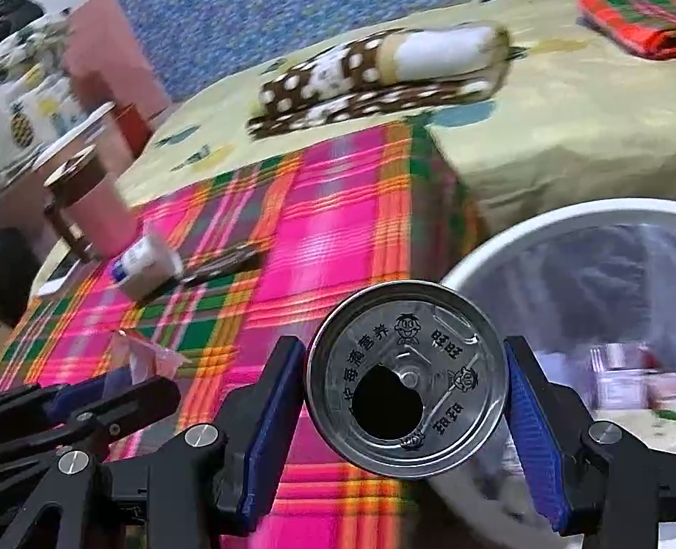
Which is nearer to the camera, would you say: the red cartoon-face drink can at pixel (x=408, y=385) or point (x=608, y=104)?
The red cartoon-face drink can at pixel (x=408, y=385).
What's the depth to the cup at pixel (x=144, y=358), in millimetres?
195 mm.
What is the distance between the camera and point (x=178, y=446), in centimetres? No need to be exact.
8 cm.
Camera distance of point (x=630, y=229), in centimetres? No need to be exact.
27 cm.
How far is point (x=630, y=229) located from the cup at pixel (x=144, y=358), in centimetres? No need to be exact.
31 cm.
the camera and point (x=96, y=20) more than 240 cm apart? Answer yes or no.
No.
